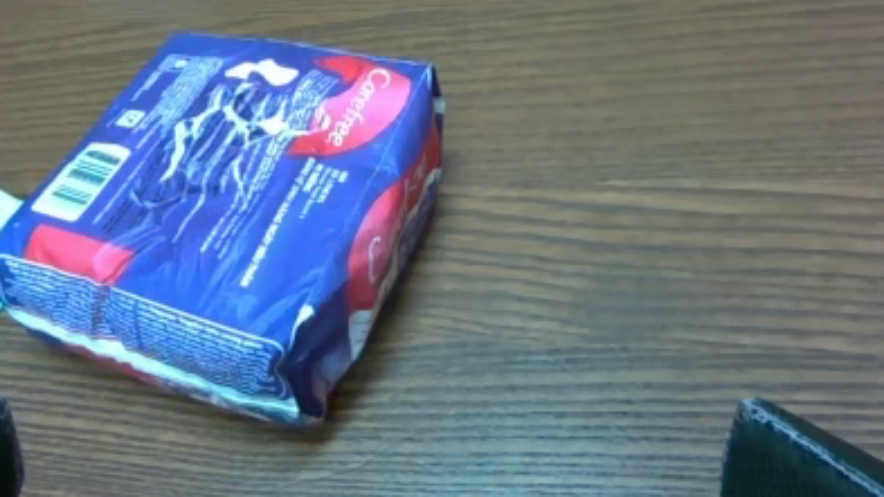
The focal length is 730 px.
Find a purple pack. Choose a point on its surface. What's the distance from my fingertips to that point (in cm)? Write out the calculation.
Where the fingertips would meet: at (365, 438), depth ≈ 9.5 cm
Purple pack: at (201, 252), depth ≈ 21.6 cm
Ahead = object depth - fingertip depth = 21.6 - 9.5 = 12.1 cm
Right of the fingertips ≈ -4.9 cm
Down from the fingertips ≈ -1.0 cm
Total distance = √(ahead² + right² + down²) = √(12.1² + (-4.9)² + (-1.0)²) = 13.1 cm
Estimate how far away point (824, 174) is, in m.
0.277
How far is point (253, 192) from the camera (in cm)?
22.9
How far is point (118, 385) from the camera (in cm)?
25.5
